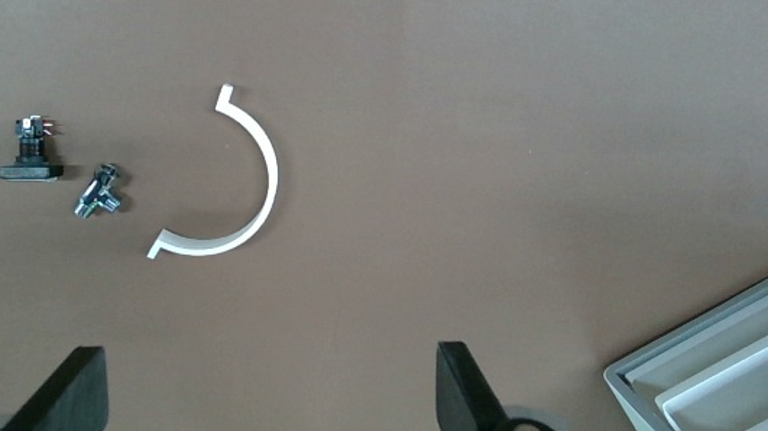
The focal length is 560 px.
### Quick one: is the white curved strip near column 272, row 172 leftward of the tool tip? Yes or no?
yes

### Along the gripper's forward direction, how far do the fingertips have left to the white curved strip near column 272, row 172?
Looks like 40.4 cm.

